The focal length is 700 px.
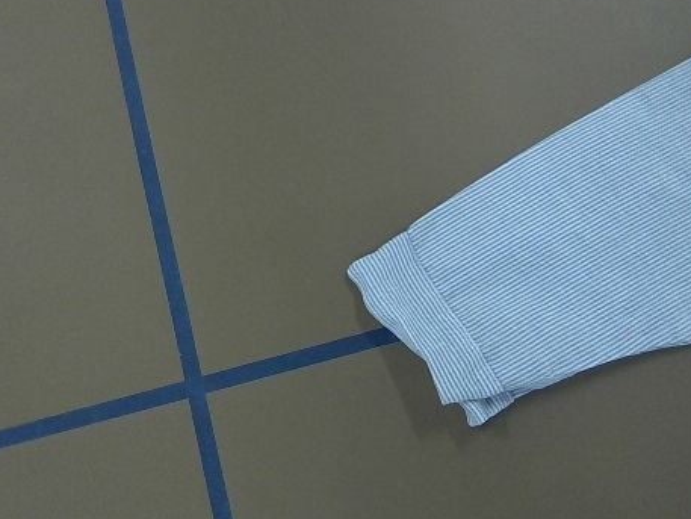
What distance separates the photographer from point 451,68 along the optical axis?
0.439 meters

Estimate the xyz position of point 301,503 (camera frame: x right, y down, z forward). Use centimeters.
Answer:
(-2.4, 13.5, 39.9)

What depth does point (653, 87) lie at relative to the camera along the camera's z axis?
1.423 ft

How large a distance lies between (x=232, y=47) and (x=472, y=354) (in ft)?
0.792

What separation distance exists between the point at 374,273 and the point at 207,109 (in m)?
0.147

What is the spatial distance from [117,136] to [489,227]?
0.235 metres

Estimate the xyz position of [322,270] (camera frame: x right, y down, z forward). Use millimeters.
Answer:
(-14, 6, 420)

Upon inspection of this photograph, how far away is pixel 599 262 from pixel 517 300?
0.178 ft

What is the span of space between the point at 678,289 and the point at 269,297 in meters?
0.240

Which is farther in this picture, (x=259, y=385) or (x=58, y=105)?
(x=58, y=105)

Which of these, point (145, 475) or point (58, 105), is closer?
point (145, 475)

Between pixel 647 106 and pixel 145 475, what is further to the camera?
pixel 647 106

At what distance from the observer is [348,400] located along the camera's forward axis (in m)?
0.408

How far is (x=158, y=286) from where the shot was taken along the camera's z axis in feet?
1.376

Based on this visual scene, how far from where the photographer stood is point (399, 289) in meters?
0.411

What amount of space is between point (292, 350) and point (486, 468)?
0.128m

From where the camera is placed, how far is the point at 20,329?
1.368 ft

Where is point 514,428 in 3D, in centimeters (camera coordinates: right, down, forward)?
(9.6, 9.6, 40.4)

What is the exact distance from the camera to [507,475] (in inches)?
15.73

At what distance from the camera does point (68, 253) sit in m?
0.424

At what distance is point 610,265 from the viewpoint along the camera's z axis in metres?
0.415
